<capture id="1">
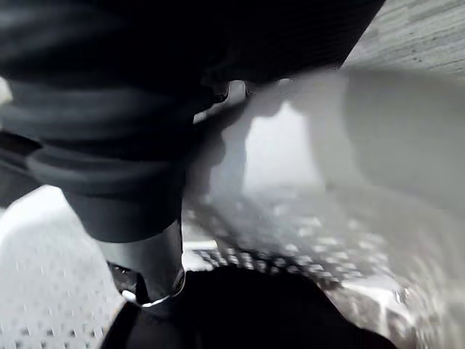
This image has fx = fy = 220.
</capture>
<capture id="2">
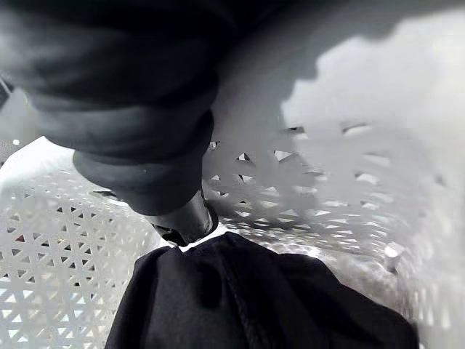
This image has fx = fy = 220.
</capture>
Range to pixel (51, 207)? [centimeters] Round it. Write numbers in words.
Nineteen centimetres.

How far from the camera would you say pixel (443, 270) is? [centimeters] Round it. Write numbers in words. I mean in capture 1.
Ten centimetres.

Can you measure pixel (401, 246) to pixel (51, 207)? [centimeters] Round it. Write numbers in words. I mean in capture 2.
Twenty-five centimetres.

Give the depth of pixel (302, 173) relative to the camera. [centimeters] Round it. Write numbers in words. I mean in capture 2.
Eight centimetres.

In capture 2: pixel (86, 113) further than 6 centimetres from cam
No.

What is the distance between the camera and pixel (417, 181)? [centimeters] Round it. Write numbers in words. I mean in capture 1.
Eight centimetres.

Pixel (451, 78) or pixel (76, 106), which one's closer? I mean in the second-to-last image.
Pixel (76, 106).

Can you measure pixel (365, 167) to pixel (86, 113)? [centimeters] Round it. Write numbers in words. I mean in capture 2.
Eight centimetres.

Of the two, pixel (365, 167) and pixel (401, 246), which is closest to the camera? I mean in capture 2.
Pixel (365, 167).

